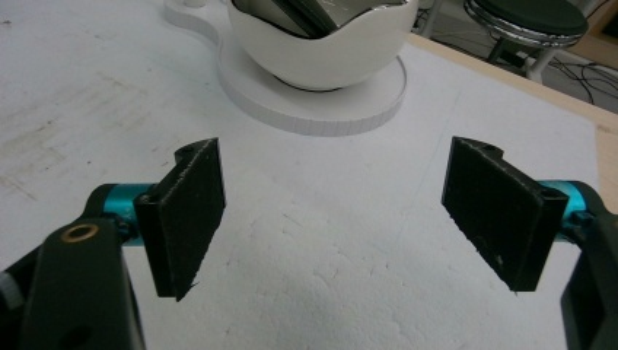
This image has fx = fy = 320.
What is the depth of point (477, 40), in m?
1.89
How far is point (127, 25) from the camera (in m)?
0.30
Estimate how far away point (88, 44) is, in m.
0.27
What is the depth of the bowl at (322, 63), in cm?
21.7
